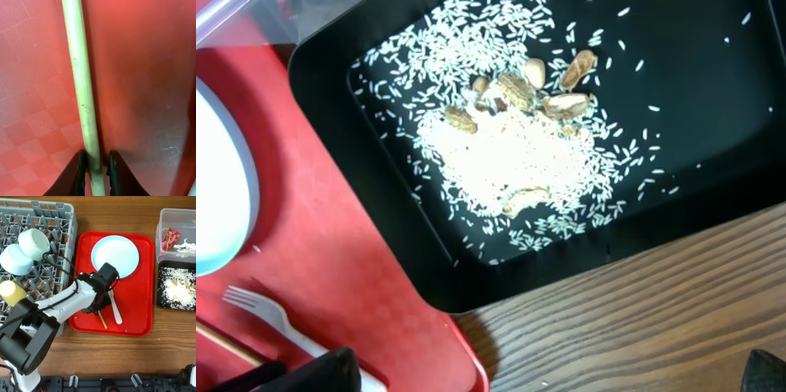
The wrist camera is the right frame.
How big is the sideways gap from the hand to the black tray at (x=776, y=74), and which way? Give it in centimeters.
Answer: 12.7 centimetres right
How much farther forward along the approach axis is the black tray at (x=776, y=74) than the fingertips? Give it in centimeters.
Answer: 16.7 centimetres
